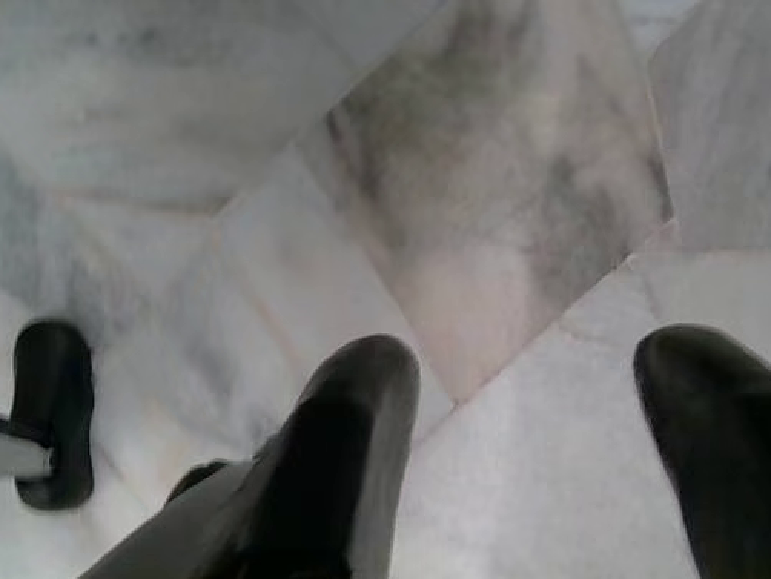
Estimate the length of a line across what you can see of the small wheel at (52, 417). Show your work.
Physical size: about 18.4 cm
Edge pixels: (52, 321), (52, 509)
Size in the image = 509 - 321 = 188 px
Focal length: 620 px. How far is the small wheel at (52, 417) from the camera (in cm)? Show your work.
Distance from the camera = focal length * physical size / size in the image = 620 * 18.4 / 188 = 60.7 cm
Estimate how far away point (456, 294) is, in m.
0.633
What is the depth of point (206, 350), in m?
0.627
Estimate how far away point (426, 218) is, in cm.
62.9
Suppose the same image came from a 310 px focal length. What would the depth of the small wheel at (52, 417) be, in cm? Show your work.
Distance from the camera = focal length * physical size / size in the image = 310 * 18.4 / 188 = 30.3 cm
